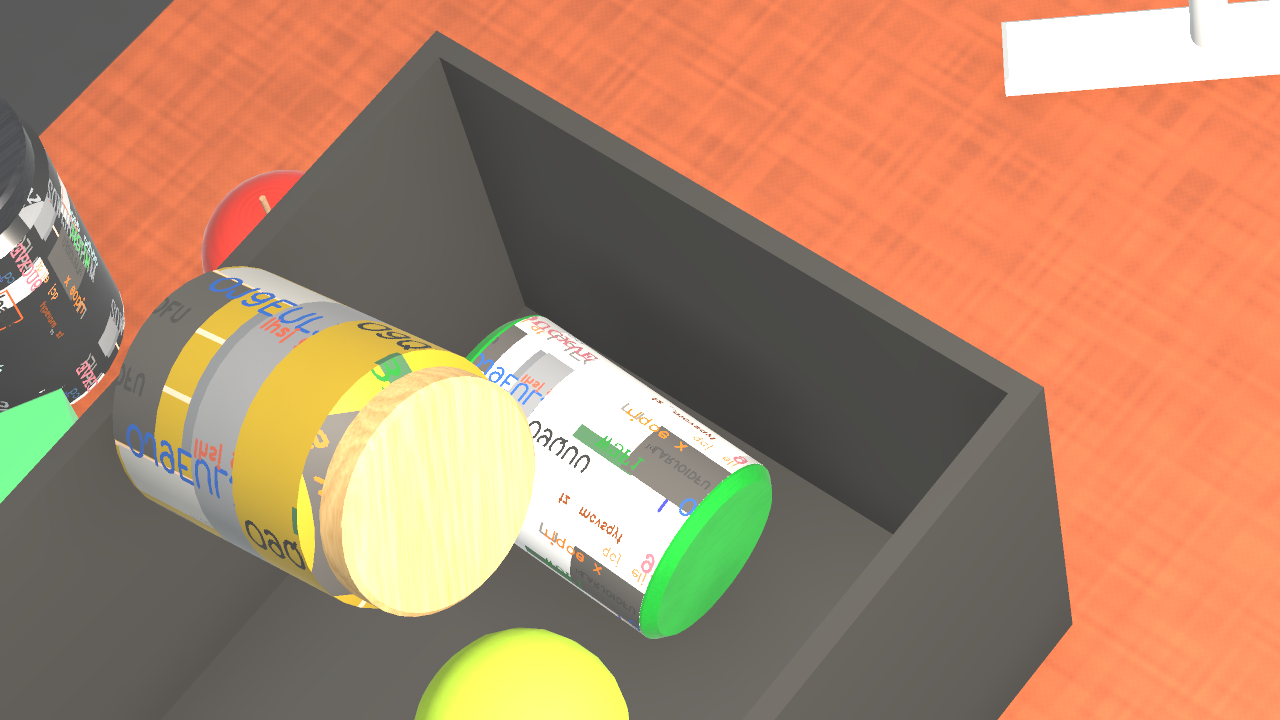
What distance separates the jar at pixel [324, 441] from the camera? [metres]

1.16 m.

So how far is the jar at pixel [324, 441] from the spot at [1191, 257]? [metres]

0.40 m.

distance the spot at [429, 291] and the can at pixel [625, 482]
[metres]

0.12 m.

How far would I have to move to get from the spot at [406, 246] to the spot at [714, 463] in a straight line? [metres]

0.14 m.

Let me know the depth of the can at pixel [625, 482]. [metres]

1.29 m.

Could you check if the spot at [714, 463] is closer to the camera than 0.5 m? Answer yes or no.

No.

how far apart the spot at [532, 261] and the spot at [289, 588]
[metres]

0.15 m.

